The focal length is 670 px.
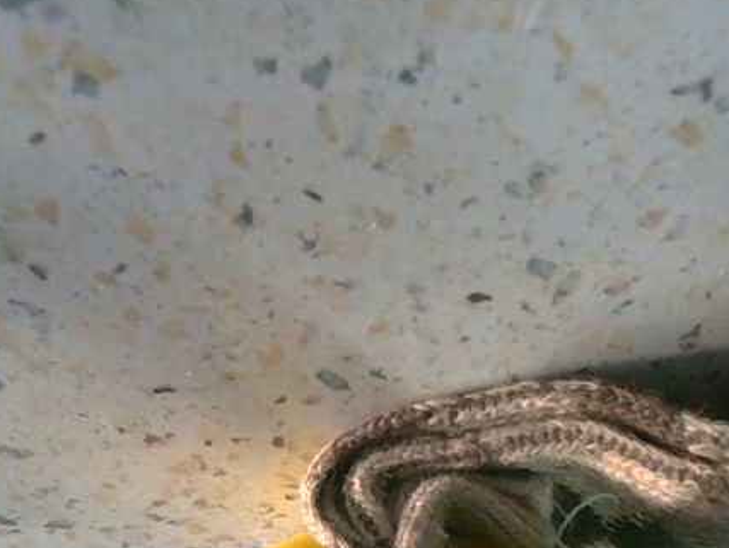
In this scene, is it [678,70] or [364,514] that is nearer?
[678,70]

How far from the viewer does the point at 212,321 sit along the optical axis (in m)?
0.07

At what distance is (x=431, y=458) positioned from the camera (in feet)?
0.26

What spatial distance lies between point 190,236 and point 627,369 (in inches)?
2.02

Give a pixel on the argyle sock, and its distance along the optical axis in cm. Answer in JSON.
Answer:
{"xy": [577, 444], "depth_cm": 7.3}

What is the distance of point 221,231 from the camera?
6.2cm

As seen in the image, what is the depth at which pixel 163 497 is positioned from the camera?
0.305 feet

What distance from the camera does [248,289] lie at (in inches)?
2.63

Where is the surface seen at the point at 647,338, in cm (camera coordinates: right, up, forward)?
(3.2, -0.7, 7.3)

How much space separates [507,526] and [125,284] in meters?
0.05

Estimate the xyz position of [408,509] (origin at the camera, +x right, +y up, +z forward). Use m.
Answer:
(0.005, -0.028, 0.076)

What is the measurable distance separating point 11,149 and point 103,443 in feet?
0.14

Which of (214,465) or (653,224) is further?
(214,465)

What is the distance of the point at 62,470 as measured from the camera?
8.8cm

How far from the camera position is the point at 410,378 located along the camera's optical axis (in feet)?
0.25

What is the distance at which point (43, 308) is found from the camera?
6.8cm
